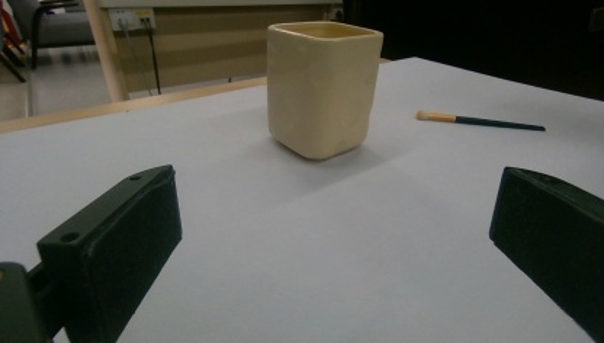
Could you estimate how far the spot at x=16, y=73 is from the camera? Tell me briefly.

The spot at x=16, y=73 has a depth from the camera of 104.2 in.

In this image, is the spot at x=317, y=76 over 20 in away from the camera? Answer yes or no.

no

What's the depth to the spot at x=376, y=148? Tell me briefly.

Measured from the camera, the spot at x=376, y=148 is 13.1 in away.

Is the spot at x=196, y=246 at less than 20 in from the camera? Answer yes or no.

yes

